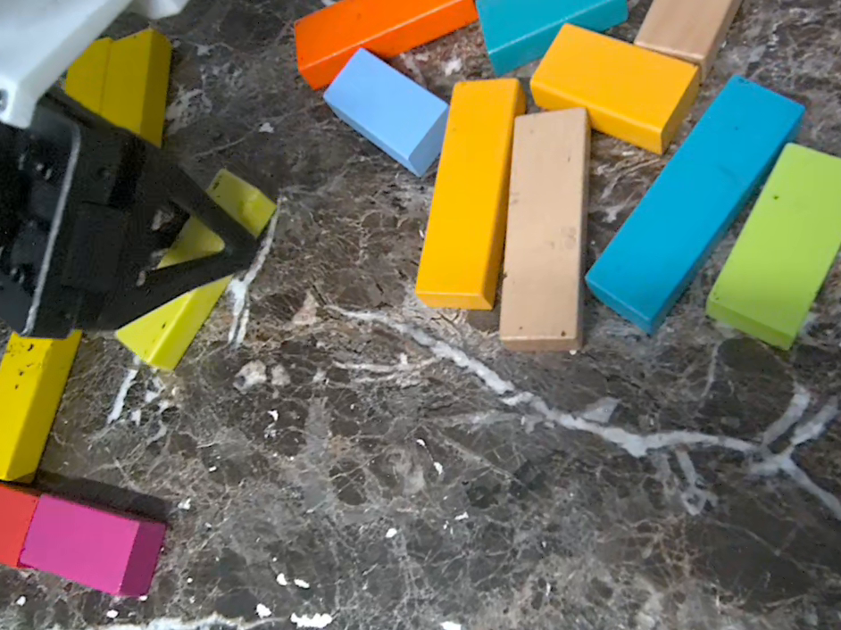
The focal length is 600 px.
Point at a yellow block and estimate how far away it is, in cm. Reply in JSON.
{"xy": [470, 193], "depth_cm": 24.2}
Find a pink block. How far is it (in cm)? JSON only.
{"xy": [95, 546], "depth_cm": 25.4}
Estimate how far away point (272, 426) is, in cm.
26.0
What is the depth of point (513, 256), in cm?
23.0
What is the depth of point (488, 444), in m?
0.230
